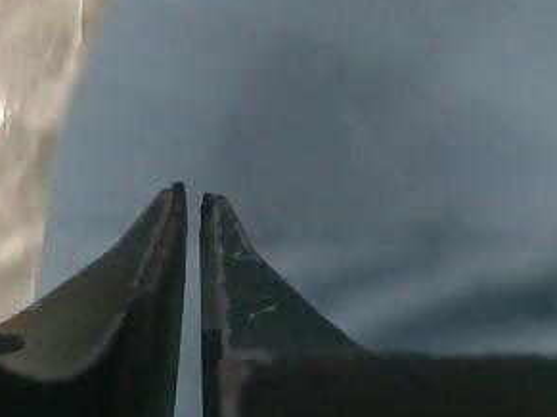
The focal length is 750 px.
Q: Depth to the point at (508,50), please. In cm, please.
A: 18.2 centimeters.
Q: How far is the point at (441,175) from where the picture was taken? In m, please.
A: 0.194 meters.
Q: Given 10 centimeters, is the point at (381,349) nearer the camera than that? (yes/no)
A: No.
